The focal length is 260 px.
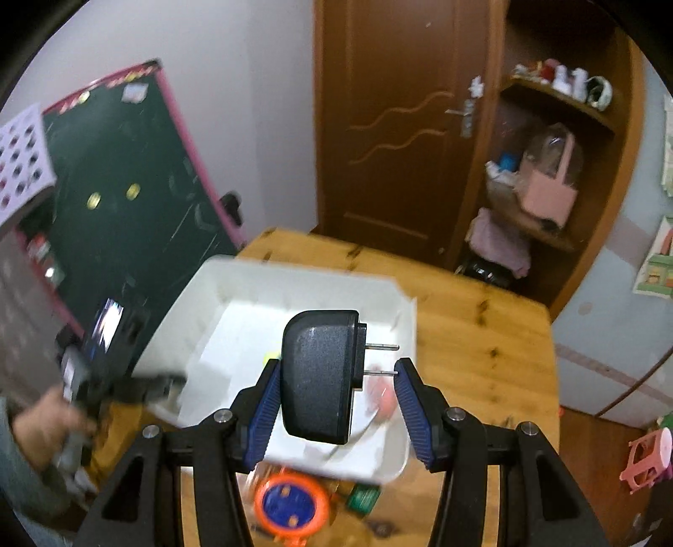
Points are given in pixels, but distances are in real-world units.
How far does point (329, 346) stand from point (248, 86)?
109.1 cm

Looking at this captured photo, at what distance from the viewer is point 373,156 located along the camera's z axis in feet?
4.01

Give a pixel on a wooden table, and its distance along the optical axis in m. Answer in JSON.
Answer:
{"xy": [475, 328], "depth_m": 0.389}

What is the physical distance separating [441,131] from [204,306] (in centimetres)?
120.9

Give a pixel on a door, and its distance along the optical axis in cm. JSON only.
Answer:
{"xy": [400, 126], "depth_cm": 104.8}

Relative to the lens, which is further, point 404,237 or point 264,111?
point 404,237

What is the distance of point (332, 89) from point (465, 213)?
37.62 inches

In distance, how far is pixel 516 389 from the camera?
1.007 ft

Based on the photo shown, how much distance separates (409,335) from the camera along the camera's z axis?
296 millimetres

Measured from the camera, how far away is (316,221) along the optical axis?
1673 mm

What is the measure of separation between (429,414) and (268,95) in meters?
1.21

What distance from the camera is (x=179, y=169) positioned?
19.91 inches

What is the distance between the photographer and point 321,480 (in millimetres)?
235

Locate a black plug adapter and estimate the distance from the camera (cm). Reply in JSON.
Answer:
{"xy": [320, 375], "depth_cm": 10.4}

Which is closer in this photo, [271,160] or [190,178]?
[190,178]

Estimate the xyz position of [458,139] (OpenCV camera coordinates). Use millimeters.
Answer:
(550, -731, 957)

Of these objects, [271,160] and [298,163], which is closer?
[271,160]

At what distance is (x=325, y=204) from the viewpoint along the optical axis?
1.57 meters

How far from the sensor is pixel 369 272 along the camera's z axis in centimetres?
48.4

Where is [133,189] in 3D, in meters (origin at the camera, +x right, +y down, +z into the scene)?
(-0.472, -0.244, 0.414)

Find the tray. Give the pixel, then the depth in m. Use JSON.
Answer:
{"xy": [295, 286], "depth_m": 0.372}
